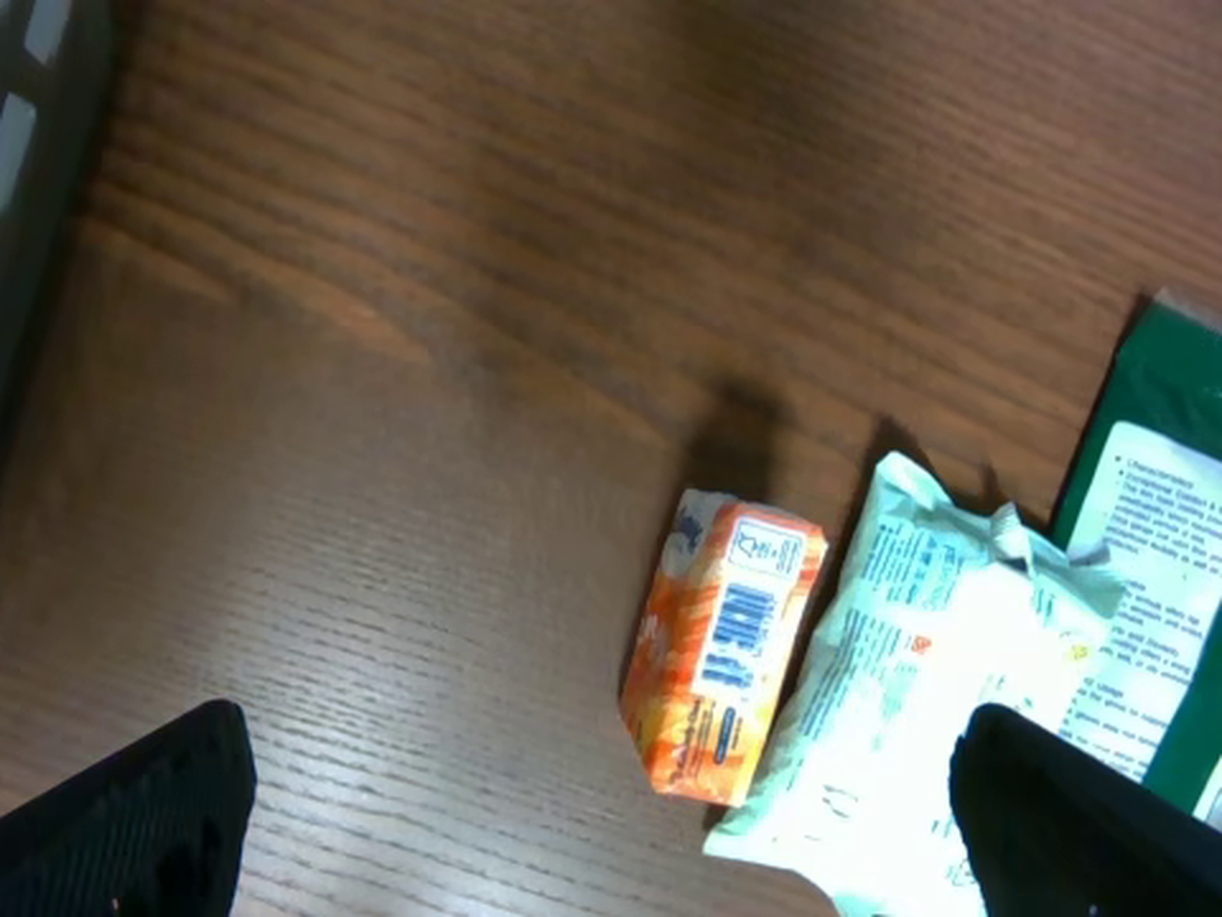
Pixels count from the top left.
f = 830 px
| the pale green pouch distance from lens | 0.234 m. |
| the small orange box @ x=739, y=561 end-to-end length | 0.075 m. |
